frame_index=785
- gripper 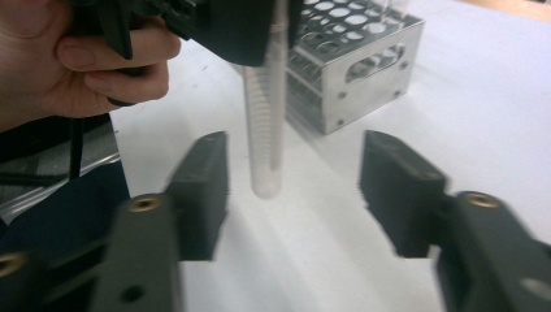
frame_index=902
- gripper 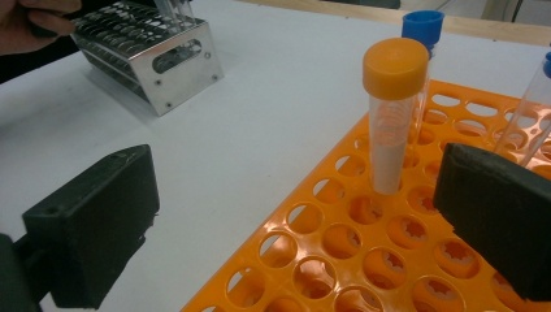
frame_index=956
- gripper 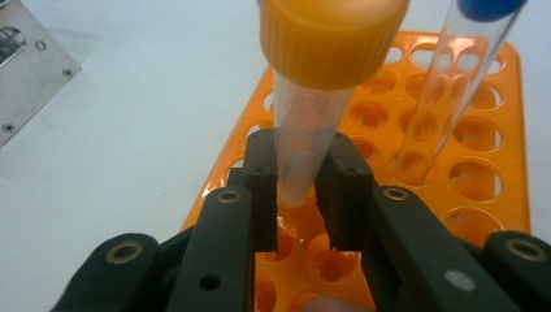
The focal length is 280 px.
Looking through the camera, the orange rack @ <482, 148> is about 11.6 centimeters away.
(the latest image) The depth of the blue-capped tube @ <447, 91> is 8.2 centimeters.
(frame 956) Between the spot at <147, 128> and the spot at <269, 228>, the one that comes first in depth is the spot at <269, 228>.
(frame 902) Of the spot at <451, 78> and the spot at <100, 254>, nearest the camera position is the spot at <100, 254>.
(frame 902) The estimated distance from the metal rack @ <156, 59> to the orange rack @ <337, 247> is 27.9 centimeters.
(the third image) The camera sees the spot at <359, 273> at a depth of 9.8 centimeters.
